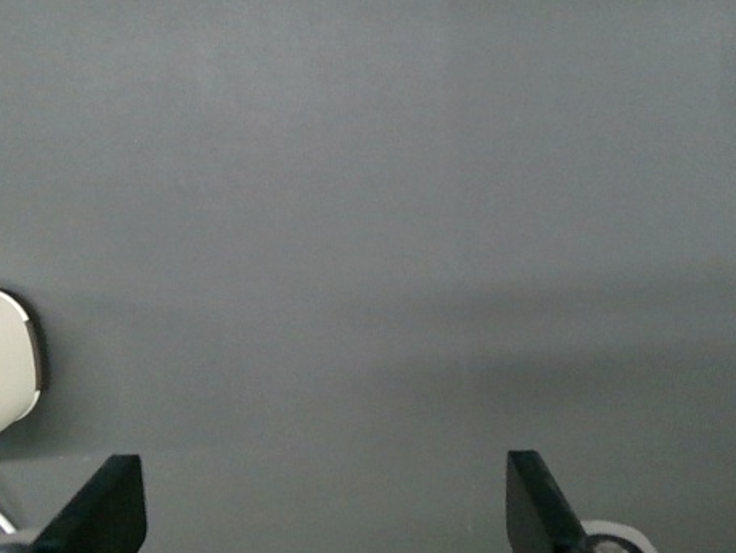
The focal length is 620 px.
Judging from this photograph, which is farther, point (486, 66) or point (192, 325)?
point (192, 325)

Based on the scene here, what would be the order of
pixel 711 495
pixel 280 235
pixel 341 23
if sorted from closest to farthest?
pixel 341 23, pixel 280 235, pixel 711 495

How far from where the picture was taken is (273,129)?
55.2 centimetres

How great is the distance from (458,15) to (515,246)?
21.0 centimetres

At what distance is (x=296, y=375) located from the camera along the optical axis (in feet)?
1.974

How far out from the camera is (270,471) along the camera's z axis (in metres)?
0.624

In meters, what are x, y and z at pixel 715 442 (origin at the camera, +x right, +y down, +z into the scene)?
(0.339, 0.162, 0.608)

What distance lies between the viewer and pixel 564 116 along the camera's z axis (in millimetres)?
546

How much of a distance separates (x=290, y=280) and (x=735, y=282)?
41.3cm

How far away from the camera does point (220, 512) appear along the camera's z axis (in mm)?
634

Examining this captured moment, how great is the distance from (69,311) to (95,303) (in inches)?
1.05

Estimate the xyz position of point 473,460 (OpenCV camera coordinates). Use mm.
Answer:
(103, 180, 617)

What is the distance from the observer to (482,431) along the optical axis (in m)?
0.611

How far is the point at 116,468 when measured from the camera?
0.143 metres

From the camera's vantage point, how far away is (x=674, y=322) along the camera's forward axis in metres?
0.584

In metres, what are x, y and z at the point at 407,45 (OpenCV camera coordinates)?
(0.034, -0.201, 0.535)

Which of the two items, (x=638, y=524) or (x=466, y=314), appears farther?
(x=638, y=524)

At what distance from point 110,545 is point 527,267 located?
19.31 inches

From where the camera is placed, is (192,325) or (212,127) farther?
(192,325)

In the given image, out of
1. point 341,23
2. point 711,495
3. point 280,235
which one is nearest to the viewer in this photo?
point 341,23

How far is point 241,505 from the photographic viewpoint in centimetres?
63.3

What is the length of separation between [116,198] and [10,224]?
0.344ft

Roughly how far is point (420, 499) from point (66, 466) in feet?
1.167
